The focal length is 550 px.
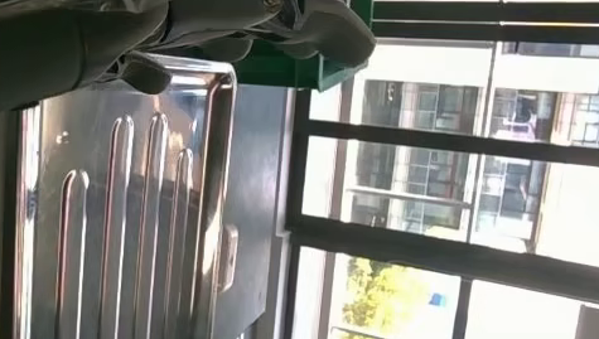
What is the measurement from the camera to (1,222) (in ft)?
0.695

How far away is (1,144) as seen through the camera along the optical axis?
0.672 ft

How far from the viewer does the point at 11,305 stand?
22.1 centimetres

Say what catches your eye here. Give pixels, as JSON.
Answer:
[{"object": "tray", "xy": [120, 253]}]

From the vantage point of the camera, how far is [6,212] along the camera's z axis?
0.694 feet

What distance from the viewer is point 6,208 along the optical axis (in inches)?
8.31
